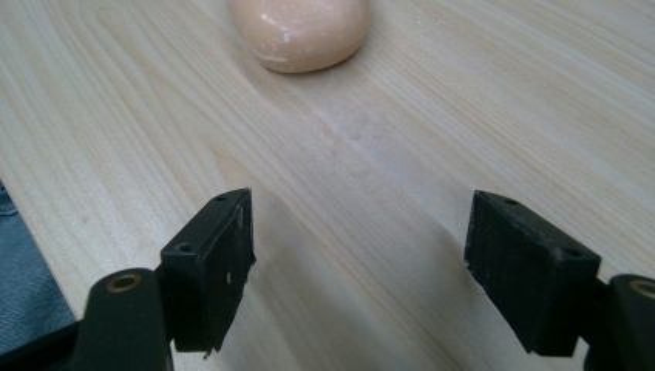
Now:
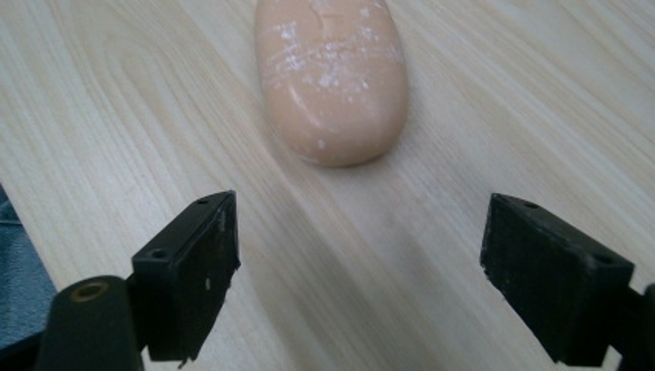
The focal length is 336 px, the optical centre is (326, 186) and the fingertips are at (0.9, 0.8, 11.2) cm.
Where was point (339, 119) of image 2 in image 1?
[300, 12]
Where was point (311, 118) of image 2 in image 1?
[273, 15]
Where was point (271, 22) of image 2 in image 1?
out of view
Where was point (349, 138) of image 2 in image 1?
[313, 28]
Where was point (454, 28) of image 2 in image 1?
out of view
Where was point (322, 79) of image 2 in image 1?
out of view
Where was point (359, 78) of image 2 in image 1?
out of view
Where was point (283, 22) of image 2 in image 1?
out of view
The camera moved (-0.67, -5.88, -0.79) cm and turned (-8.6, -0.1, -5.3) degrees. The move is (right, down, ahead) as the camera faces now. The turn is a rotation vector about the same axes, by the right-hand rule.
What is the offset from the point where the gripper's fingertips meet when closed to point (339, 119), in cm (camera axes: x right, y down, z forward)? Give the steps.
Same point in image 1: (300, 12)
Lens distortion: small
With the camera's turn undone = (300, 12) rotated by (8.6, 0.1, 5.3) degrees = (318, -60)
Shift in y = -60 − 119 = -179 px
Pixels from centre = -60 − 186 = -246 px
Depth = (focal length × move down − pixels from centre × move ahead) ÷ shift = (336 × (-5.88) − (-246) × (-0.79)) ÷ (-179) = (-1975.68 − 194.34) ÷ (-179) = -2170.02 ÷ (-179) = 12.1 cm
Right of the camera = (x − centre x) × depth ÷ focal length = (339 − 326) × 12.1 ÷ 336 = 0.5 cm
Down from the camera = (y − centre y) × depth ÷ focal length = (119 − 186) × 12.1 ÷ 336 = -2.4 cm
Offset = (right, down, depth) − fingertips = (0.5, -2.4, 12.1) − (0.9, 0.8, 11.2) = (-0.4, -3.2, 0.9) cm
Would the fingertips close on that exact spot? no
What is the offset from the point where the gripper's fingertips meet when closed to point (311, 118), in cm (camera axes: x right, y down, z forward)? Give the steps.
Same point in image 1: (273, 15)
Lens distortion: small
With the camera's turn undone = (273, 15) rotated by (8.6, 0.1, 5.3) degrees = (289, -59)
Shift in y = -59 − 118 = -177 px
Pixels from centre = -59 − 186 = -245 px
Depth = (focal length × move down − pixels from centre × move ahead) ÷ shift = (336 × (-5.88) − (-245) × (-0.79)) ÷ (-177) = (-1975.68 − 193.55) ÷ (-177) = -2169.23 ÷ (-177) = 12.3 cm
Right of the camera = (x − centre x) × depth ÷ focal length = (311 − 326) × 12.3 ÷ 336 = -0.5 cm
Down from the camera = (y − centre y) × depth ÷ focal length = (118 − 186) × 12.3 ÷ 336 = -2.5 cm
Offset = (right, down, depth) − fingertips = (-0.5, -2.5, 12.3) − (0.9, 0.8, 11.2) = (-1.4, -3.3, 1.1) cm
Would the fingertips close on that exact spot? no
